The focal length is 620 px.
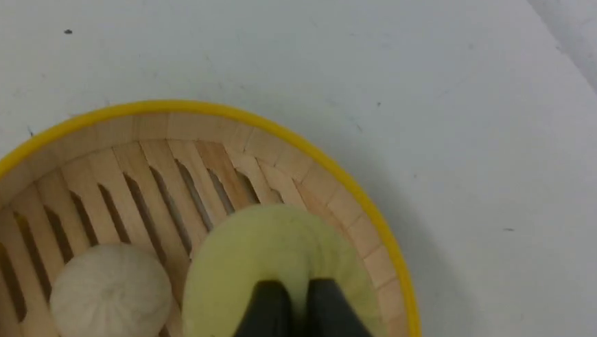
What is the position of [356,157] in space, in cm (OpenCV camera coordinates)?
(3.7, -0.7, 40.4)

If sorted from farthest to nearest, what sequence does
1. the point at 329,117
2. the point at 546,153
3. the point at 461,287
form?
the point at 546,153 > the point at 329,117 > the point at 461,287

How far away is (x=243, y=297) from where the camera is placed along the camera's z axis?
0.122 m

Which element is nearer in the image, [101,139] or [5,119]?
[101,139]

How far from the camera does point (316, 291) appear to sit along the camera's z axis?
108 mm

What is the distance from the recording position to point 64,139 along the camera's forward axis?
0.301 metres

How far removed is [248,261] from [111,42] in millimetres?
306

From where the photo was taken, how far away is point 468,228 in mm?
403

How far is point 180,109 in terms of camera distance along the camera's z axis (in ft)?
1.033

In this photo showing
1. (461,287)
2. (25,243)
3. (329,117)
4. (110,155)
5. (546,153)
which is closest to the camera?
(25,243)

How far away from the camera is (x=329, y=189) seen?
33.2 cm

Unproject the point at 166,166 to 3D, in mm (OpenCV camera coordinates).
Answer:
(-73, -1, 341)

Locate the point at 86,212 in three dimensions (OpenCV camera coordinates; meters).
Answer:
(-0.111, 0.023, 0.321)

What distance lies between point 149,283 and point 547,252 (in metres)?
0.261

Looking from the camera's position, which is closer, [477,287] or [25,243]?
[25,243]

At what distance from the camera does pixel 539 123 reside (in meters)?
0.451

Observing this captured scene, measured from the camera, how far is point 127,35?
0.400 meters

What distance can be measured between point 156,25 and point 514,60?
0.859 feet

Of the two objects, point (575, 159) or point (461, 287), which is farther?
point (575, 159)

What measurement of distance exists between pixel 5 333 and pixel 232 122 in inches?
5.89

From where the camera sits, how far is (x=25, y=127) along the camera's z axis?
35.8 cm

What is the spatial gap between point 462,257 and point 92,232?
0.731ft
